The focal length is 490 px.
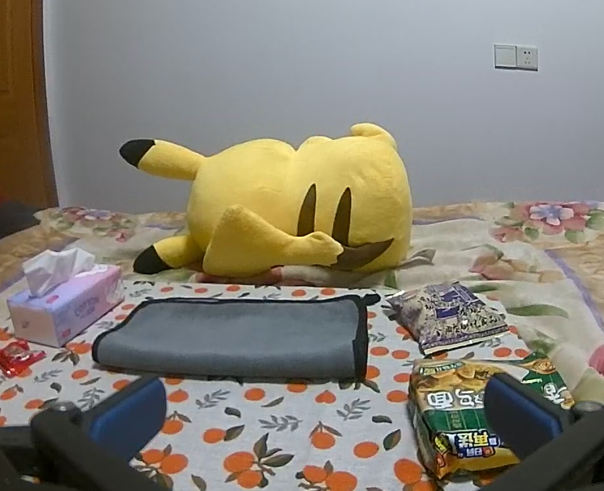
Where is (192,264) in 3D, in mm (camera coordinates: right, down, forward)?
(-202, 34, 879)

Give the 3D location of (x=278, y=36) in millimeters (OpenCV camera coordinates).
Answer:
(-95, -800, 1729)

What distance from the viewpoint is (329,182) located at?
76.6 cm

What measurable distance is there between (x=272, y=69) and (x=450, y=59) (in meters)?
0.673

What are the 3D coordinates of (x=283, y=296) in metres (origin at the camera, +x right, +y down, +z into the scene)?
(-0.027, 0.072, 0.687)

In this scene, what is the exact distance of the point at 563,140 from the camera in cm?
164.2

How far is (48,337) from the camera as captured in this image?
54.2 cm

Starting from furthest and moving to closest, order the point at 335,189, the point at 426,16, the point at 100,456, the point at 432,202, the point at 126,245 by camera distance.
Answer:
1. the point at 432,202
2. the point at 426,16
3. the point at 126,245
4. the point at 335,189
5. the point at 100,456

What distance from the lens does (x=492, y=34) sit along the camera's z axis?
1.586 m

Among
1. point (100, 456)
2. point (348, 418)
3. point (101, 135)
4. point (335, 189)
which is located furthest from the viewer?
point (101, 135)

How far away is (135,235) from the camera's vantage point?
3.476 ft

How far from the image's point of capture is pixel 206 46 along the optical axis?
178.2 cm

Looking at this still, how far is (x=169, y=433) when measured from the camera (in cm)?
39.4

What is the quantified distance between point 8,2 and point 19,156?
26.85 inches

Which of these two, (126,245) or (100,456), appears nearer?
(100,456)

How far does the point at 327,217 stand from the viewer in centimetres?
76.1

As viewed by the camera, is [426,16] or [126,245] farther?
[426,16]

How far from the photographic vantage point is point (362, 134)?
82.6 centimetres

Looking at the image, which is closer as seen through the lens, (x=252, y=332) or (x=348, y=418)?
(x=348, y=418)

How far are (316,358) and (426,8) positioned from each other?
1570 mm

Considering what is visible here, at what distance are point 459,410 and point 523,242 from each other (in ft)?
2.156

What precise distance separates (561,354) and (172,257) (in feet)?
2.183

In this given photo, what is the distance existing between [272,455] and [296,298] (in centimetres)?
32.7
